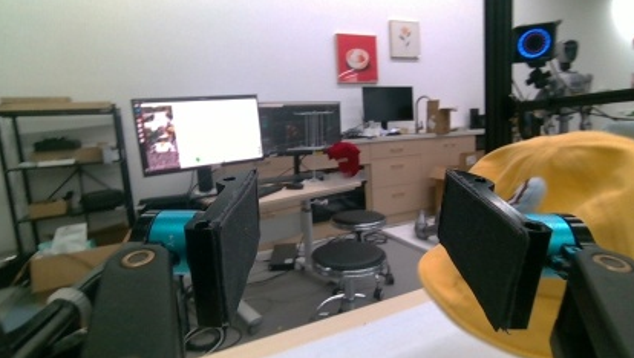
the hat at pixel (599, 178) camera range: 9 in
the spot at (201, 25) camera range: 115 in
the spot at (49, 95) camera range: 101 in
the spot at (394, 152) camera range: 122 in
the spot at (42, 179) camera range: 103 in
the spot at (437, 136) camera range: 129 in
